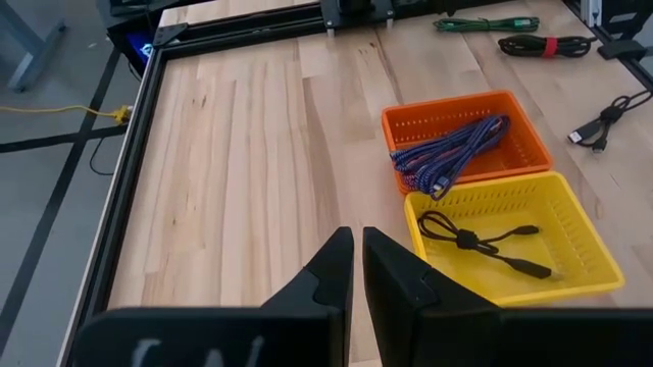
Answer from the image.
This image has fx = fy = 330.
1. depth from camera for the surface at 209,128
No need to be exact.
About 50 centimeters
2. Where along the depth axis is the surface at 496,281, counting from the camera? No need to be exact.
About 32 centimeters
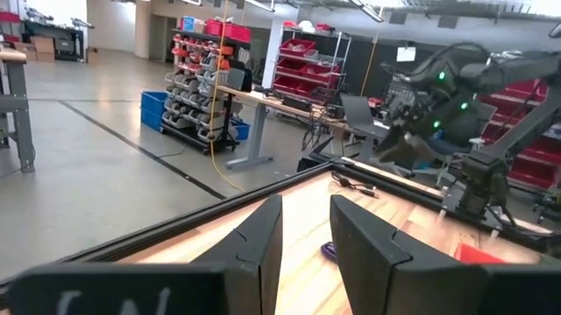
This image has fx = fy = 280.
3. depth from camera for the surface at 88,143
No need to be exact.
About 276 centimeters
4. Where along the depth axis is the surface at 325,254, counting from the camera? No need to be exact.
About 44 centimeters
